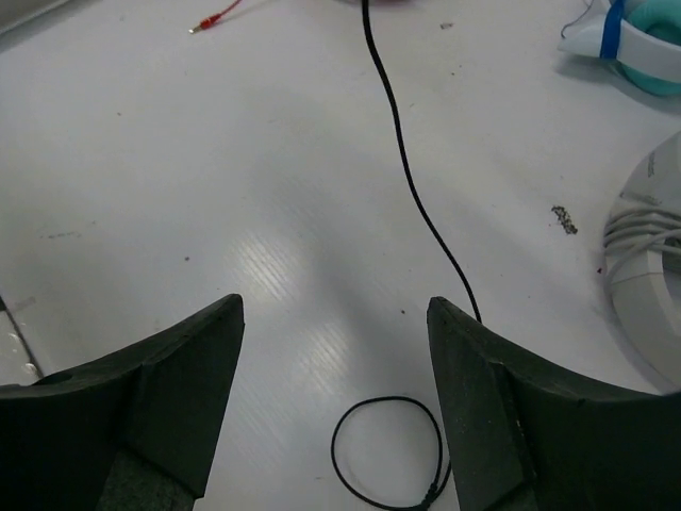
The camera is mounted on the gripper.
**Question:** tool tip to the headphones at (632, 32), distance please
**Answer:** My estimate: 391mm.

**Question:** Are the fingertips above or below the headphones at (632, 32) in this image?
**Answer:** In the image, the fingertips are below the headphones at (632, 32).

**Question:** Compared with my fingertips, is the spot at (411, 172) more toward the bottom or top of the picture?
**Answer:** The spot at (411, 172) is closer to the top edge than the fingertips.

